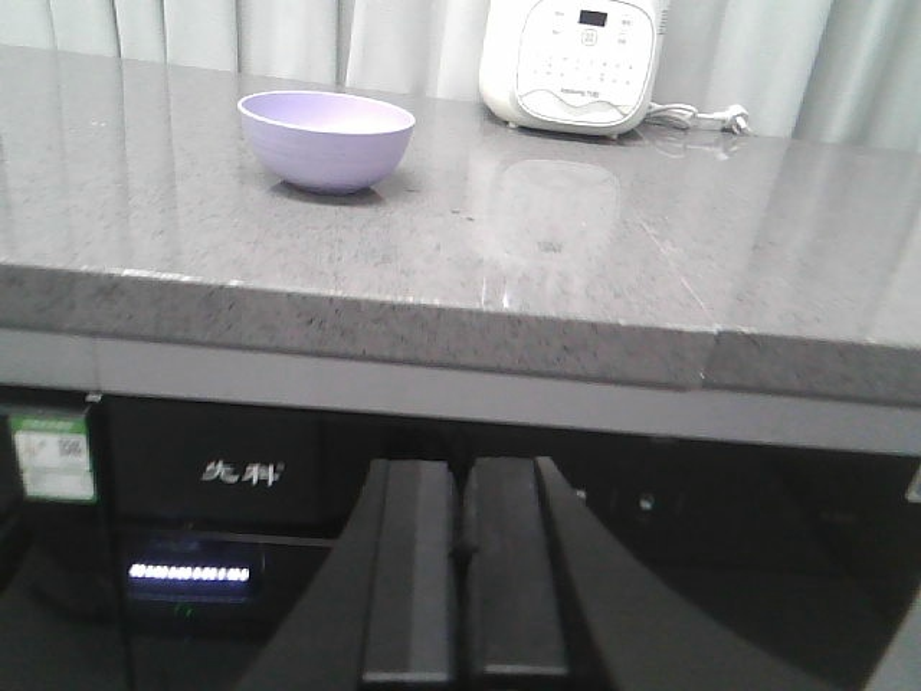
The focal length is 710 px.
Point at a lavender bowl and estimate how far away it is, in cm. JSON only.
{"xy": [327, 143], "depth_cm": 50.3}
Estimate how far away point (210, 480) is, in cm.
47.9
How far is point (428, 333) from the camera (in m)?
0.42
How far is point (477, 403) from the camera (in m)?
0.46
